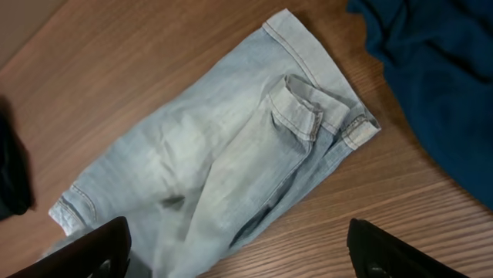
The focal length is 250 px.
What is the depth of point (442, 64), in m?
0.222
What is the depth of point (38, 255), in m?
0.496
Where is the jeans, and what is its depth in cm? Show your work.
Location: (212, 166)
Edges: (166, 105), (264, 229)
Apparent size = √((264 − 166)² + (229 − 105)²) = 158 px
Physical size ≈ 21.8 cm
Depth = focal length × physical size / apparent size = 250 × 21.8 / 158 = 34.5 cm
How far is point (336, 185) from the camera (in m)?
0.299
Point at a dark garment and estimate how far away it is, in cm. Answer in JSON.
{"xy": [430, 38], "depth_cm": 21.7}
